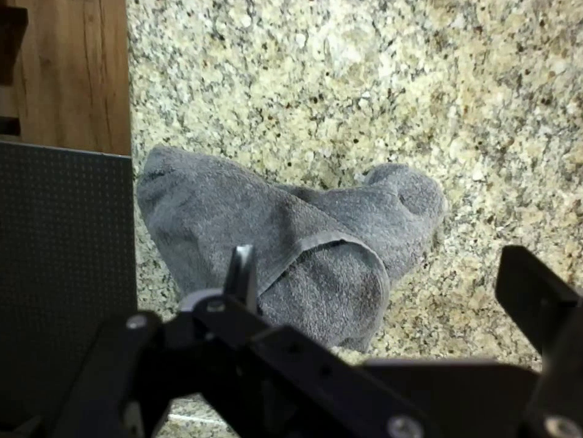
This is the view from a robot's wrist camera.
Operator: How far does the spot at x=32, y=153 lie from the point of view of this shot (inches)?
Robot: ~57.2 in
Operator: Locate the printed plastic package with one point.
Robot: not in this picture
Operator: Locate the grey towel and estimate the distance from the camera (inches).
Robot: x=245, y=213, 15.1 in
